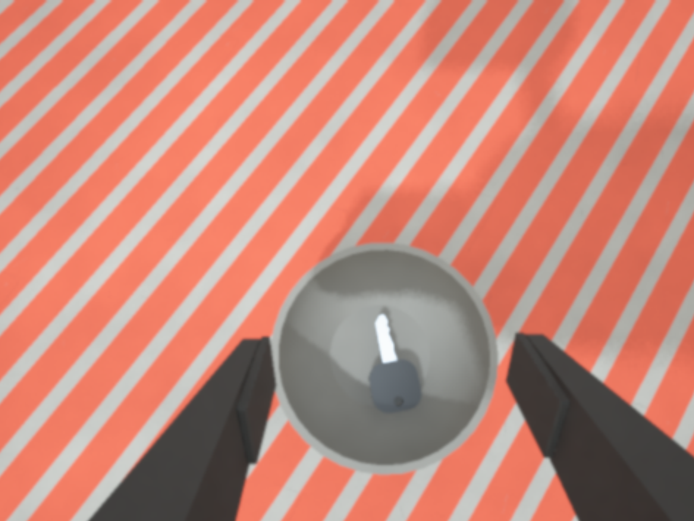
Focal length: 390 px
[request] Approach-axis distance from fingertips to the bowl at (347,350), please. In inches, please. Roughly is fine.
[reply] 2
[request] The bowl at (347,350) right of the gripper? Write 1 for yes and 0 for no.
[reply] 0
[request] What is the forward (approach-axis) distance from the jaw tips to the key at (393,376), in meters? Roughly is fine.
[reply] 0.04
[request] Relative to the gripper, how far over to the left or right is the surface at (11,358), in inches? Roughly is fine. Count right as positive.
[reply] -6
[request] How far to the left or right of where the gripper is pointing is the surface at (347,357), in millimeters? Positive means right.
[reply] -14
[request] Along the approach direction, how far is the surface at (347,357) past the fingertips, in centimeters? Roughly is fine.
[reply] 5
